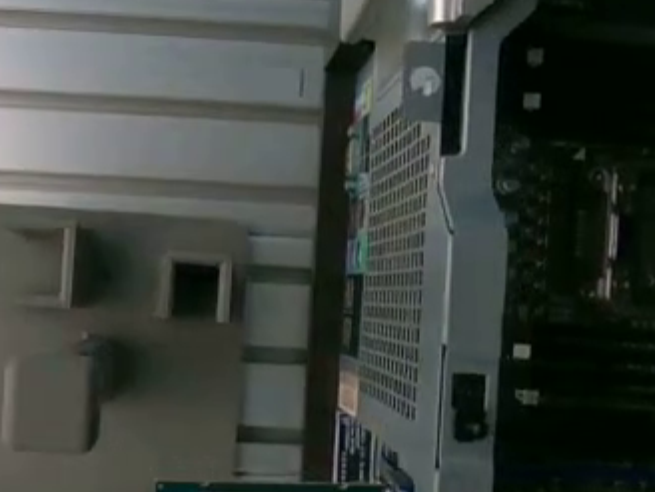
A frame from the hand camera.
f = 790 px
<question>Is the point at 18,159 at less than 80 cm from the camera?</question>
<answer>Yes.</answer>
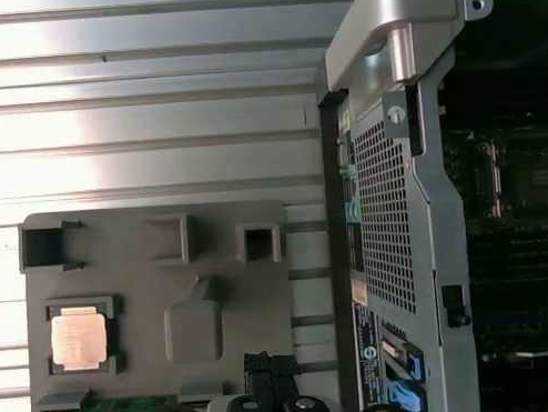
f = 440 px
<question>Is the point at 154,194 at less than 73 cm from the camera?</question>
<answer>Yes.</answer>
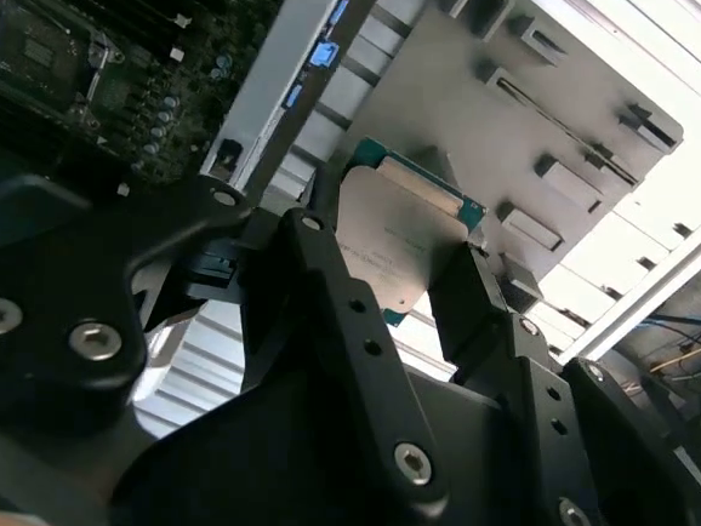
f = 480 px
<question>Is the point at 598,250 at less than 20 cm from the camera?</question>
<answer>No.</answer>
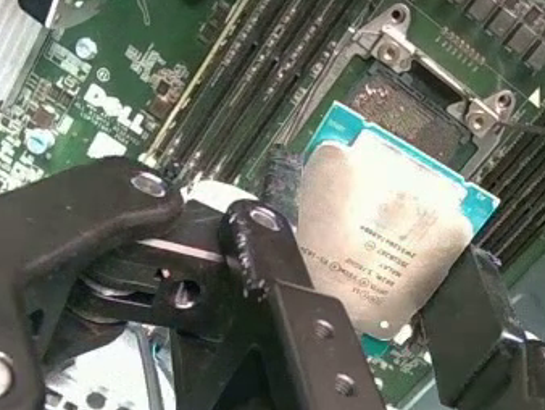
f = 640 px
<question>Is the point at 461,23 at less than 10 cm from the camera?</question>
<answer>No.</answer>
